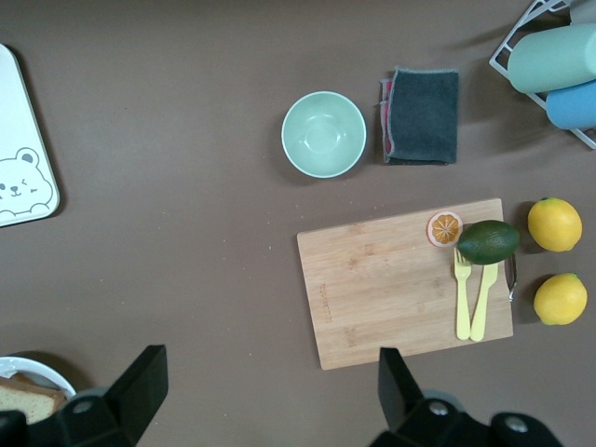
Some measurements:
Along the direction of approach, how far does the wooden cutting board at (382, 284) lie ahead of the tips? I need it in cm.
41.0 centimeters.

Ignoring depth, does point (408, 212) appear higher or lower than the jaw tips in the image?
Higher.

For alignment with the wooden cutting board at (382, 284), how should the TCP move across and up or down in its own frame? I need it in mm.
147 millimeters right, 84 millimeters down.

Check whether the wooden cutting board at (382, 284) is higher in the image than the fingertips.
Yes.

